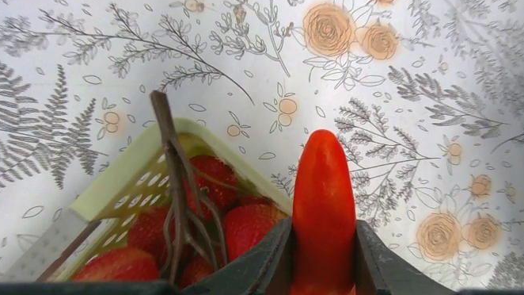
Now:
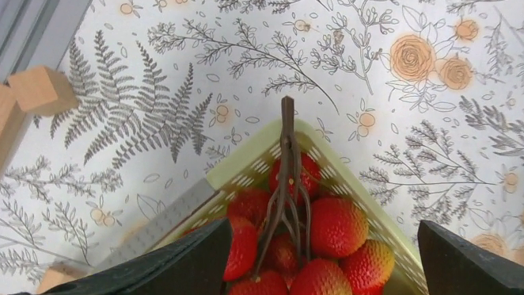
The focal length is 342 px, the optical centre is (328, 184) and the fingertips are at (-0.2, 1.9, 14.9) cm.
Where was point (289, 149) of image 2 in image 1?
[174, 156]
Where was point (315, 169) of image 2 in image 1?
[225, 173]
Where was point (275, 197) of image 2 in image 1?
[172, 217]
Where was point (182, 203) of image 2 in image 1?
[44, 245]
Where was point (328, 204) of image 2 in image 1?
[242, 214]
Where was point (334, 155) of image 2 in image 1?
[237, 154]
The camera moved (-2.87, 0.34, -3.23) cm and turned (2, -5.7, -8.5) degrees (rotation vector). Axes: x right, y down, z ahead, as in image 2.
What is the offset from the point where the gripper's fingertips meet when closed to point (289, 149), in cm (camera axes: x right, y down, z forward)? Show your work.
In image 1: (174, 156)
Lens distortion: small
With the camera's turn undone = (174, 156) rotated by (-2, 5.7, 8.5) degrees = (218, 150)
Shift in x = 218 - 289 = -71 px
Pixels from centre = 218 - 328 = -110 px
Depth = (focal length × move right - pixels from centre × move ahead) / shift = (342 × (-2.87) - (-110) × (-3.23)) / (-71) = (-981.54 - 355.3) / (-71) = -1336.84 / (-71) = 18.8 cm
Right of the camera = (x - centre x) × depth / focal length = (289 - 328) × 18.8 / 342 = -2.1 cm
Down from the camera = (y - centre y) × depth / focal length = (149 - 184) × 18.8 / 342 = -1.9 cm
From the fingertips = (right, down, depth) - fingertips = (-2.1, -1.9, 18.8) - (-0.2, 1.9, 14.9) = (-1.9, -3.8, 3.9) cm
Between the fingers? no
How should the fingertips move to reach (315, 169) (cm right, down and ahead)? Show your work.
In image 1: (225, 173)
Lens distortion: small
With the camera's turn undone = (225, 173) rotated by (-2, 5.7, 8.5) degrees = (263, 173)
Shift in x = 263 - 315 = -52 px
Pixels from centre = 263 - 328 = -65 px
Depth = (focal length × move right - pixels from centre × move ahead) / shift = (342 × (-2.87) - (-65) × (-3.23)) / (-52) = (-981.54 - 209.95) / (-52) = -1191.49 / (-52) = 22.9 cm
Right of the camera = (x - centre x) × depth / focal length = (315 - 328) × 22.9 / 342 = -0.9 cm
Down from the camera = (y - centre y) × depth / focal length = (169 - 184) × 22.9 / 342 = -1.0 cm
From the fingertips = (right, down, depth) - fingertips = (-0.9, -1.0, 22.9) - (-0.2, 1.9, 14.9) = (-0.7, -2.9, 8.0) cm
Between the fingers? no
